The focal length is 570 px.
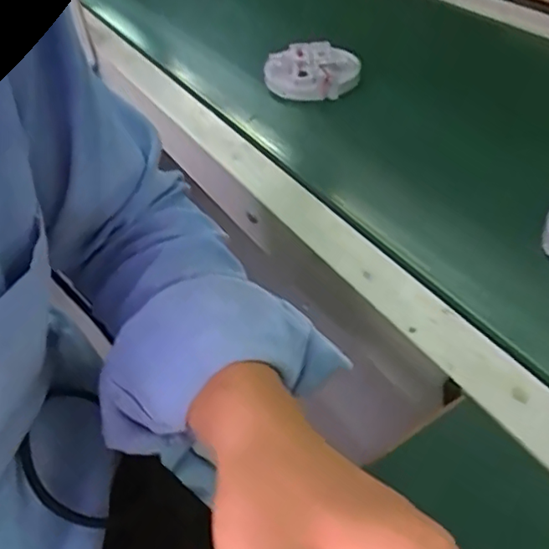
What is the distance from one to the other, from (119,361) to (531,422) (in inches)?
8.97

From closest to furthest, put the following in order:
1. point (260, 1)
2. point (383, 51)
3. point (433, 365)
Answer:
1. point (433, 365)
2. point (383, 51)
3. point (260, 1)

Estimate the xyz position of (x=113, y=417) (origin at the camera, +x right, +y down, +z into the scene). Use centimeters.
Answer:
(-9.1, 8.1, 32.5)

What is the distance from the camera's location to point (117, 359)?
309mm

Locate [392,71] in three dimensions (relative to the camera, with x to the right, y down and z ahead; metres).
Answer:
(0.210, -0.363, 1.027)

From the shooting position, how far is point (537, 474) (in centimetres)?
30.7

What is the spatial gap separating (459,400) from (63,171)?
253 millimetres

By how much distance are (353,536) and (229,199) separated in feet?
1.24

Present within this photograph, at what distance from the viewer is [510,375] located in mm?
339

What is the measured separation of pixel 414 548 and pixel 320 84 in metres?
0.49

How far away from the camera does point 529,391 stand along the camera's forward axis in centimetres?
33.1

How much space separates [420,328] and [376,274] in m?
0.06

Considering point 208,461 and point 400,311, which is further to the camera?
point 208,461

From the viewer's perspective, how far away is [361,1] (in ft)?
3.64

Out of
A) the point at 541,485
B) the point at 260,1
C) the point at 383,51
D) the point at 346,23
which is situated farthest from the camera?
the point at 260,1

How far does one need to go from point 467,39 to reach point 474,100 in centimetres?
8.2

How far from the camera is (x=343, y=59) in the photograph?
62.8 centimetres

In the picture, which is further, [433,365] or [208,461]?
[208,461]

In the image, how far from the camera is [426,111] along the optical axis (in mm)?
940

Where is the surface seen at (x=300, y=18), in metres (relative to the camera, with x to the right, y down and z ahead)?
(0.058, -0.558, 1.254)

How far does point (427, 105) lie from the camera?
92.1 cm

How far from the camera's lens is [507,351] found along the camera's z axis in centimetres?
35.8

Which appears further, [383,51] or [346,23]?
[346,23]
